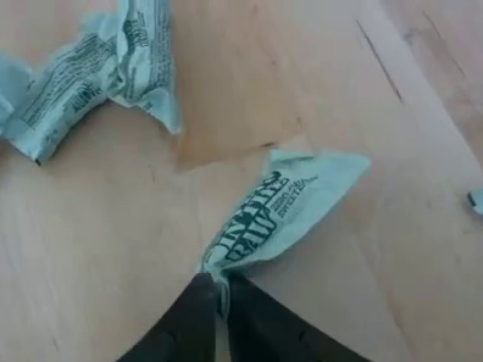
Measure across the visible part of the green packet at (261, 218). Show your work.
Actual size ≈ 4.8 cm
Opposite edges: (208, 272), (330, 151)
Size in pixels = √((330 - 208)² + (272 - 151)²) = 172 px
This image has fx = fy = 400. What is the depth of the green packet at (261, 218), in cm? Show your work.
Distance from the camera = focal length × actual size / size in pixels = 400 × 4.8 / 172 = 11.2 cm
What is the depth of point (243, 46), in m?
0.136
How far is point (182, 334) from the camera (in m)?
0.071
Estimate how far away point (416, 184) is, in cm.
12.0
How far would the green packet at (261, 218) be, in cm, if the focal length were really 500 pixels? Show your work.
Distance from the camera = focal length × actual size / size in pixels = 500 × 4.8 / 172 = 14.0 cm
